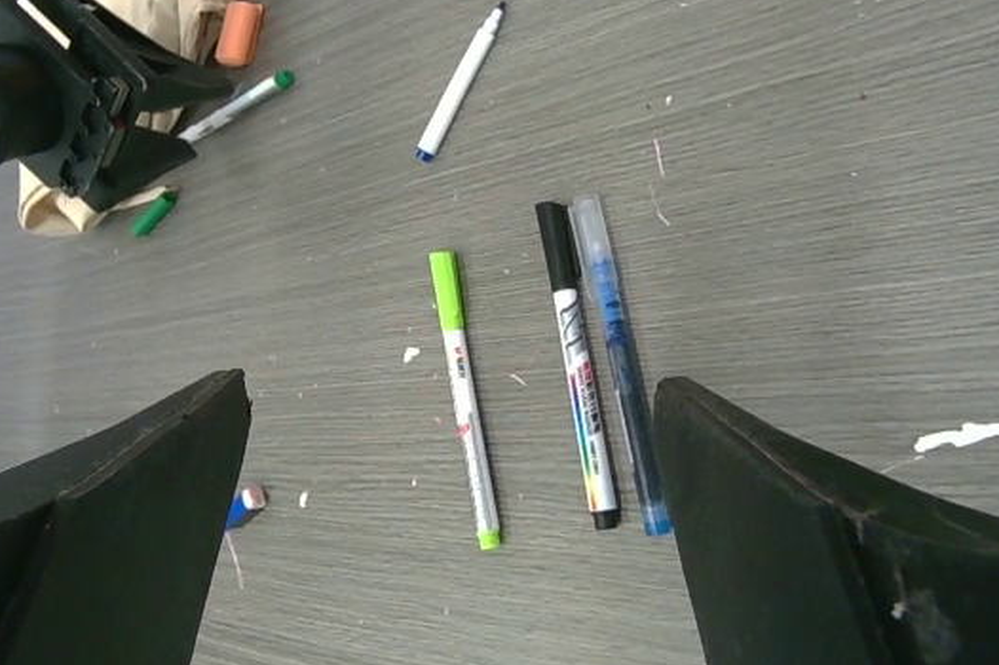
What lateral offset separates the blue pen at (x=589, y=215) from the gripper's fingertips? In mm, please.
That's 58 millimeters right.

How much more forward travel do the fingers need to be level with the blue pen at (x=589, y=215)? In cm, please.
About 15.1 centimeters, forward only.

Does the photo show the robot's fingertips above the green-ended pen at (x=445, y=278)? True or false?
False.

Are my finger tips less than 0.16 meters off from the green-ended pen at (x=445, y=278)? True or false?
false

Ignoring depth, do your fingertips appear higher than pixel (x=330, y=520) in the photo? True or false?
True.

